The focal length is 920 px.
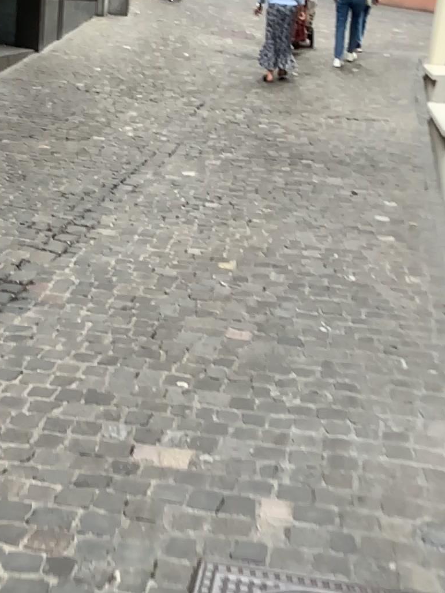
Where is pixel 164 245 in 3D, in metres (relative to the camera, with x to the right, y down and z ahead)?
(-0.30, -0.26, 4.72)

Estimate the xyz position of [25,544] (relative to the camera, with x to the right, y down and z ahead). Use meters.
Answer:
(-0.48, 0.61, 2.28)

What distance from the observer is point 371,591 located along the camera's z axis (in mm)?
2239

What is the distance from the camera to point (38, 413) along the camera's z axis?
2.95m

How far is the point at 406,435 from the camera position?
301cm

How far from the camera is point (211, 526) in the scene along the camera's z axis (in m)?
2.42

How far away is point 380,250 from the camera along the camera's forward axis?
492 centimetres

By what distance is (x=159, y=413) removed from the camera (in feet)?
9.87

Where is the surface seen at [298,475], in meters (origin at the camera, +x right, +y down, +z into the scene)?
(0.22, 0.52, 2.72)

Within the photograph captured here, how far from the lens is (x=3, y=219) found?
4.95 m

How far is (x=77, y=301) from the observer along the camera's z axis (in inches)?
154

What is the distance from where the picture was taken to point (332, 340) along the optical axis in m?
3.73
